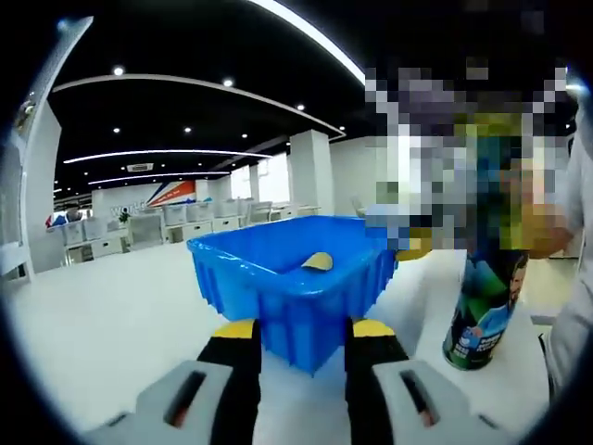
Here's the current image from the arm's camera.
Operator: Looking at this photo, what's the depth of the spot at (184,219) (m)? Leave out the unit.
Robot: 1.98
Operator: Estimate the distance that separates the spot at (304,139) and the spot at (184,219). [m] Leave out the unit.
Robot: 3.39
Operator: Determine whether the spot at (319,290) or the spot at (318,64) is closer to the camera.
Robot: spot at (319,290)
Operator: Need to know if the spot at (328,318) is further from the camera than the spot at (304,139). Answer yes or no.
Robot: No.
